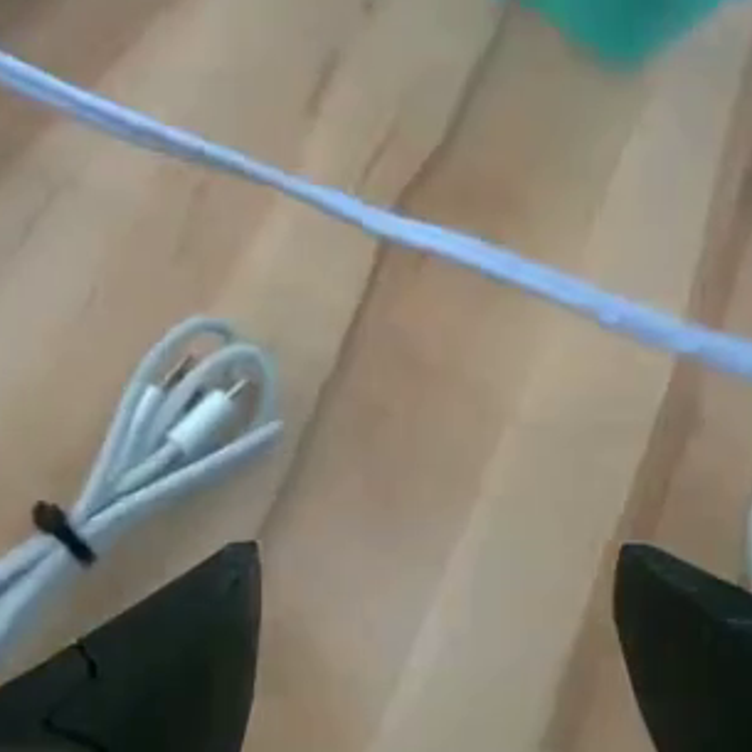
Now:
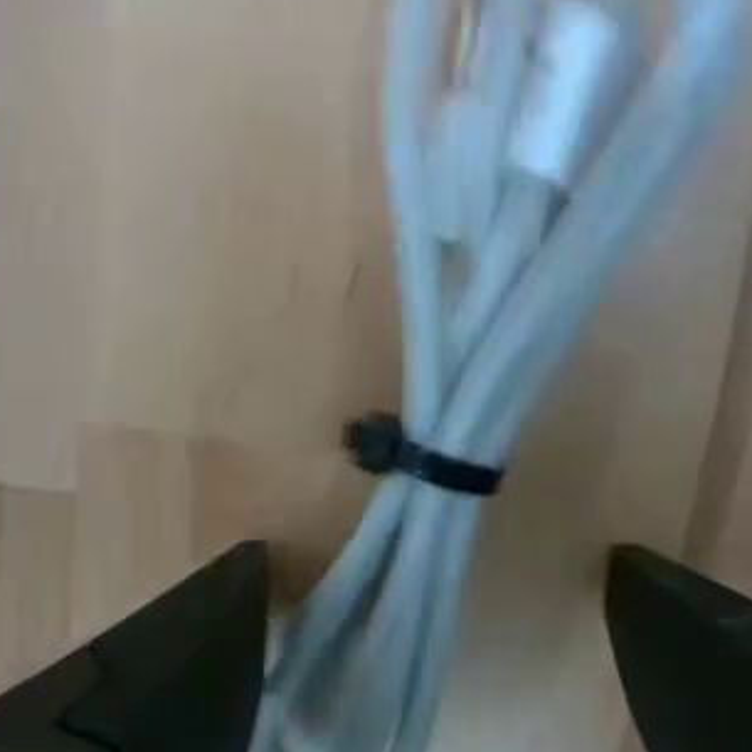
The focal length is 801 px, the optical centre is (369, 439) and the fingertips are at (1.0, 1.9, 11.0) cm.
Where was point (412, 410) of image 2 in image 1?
[77, 507]
